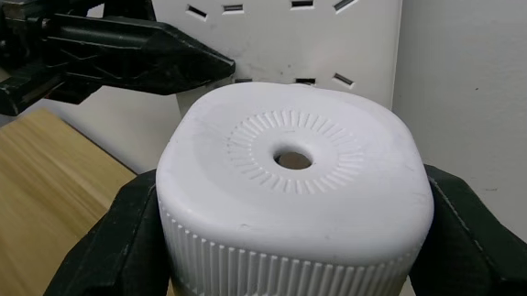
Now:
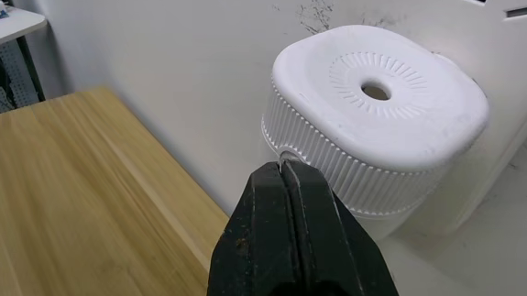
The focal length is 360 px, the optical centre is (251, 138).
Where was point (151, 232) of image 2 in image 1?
hidden
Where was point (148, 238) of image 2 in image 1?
hidden
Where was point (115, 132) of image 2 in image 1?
[60, 152]
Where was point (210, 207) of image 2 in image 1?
hidden
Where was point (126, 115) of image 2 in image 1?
[69, 133]
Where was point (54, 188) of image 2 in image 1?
[9, 217]
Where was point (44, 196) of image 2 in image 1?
[1, 227]
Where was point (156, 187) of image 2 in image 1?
[108, 196]
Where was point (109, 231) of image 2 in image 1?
[69, 245]
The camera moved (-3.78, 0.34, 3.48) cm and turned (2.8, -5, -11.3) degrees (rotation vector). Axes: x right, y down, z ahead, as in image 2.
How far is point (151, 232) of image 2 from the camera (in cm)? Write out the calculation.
Match in image 1: hidden, so can't triangulate
Depth by eye ≈ 34.5 cm
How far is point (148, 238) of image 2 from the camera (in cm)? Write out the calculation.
Match in image 1: hidden, so can't triangulate
Depth by eye ≈ 33.9 cm
